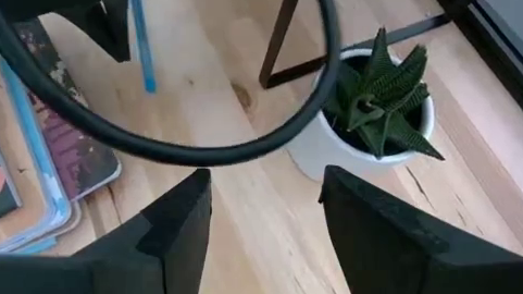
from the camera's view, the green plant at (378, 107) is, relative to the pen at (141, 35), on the right.
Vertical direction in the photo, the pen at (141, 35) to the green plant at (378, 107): down.
